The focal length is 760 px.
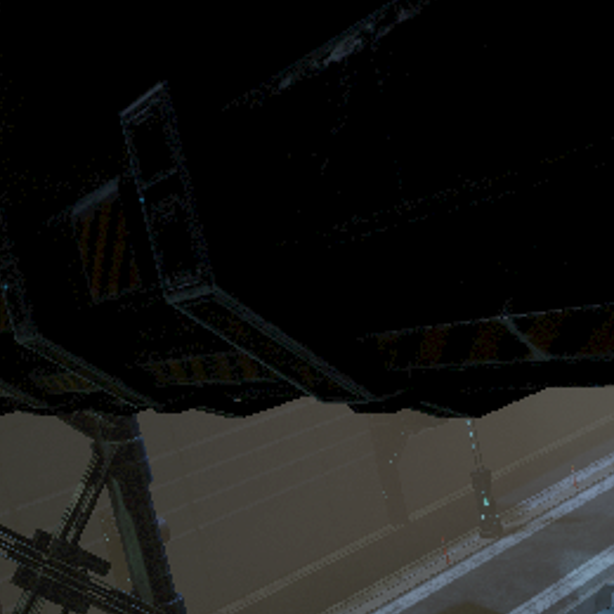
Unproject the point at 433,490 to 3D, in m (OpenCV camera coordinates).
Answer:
(5.24, 8.05, 32.98)

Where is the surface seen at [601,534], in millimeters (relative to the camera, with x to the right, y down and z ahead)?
(9563, 7756, 26166)

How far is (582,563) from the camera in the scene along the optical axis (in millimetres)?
24212

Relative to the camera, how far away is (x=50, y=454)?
22.3 meters

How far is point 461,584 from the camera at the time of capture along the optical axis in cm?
2411

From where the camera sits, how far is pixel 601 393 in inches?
1636

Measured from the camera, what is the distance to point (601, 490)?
30.5 metres

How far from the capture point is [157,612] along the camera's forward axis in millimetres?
9770

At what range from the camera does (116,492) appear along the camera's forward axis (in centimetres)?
1021

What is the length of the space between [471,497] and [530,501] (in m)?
2.64

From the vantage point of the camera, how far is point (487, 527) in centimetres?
2741

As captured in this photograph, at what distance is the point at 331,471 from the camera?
2926 cm

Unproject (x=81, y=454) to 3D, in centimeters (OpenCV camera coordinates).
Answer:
(-725, 475, 2295)
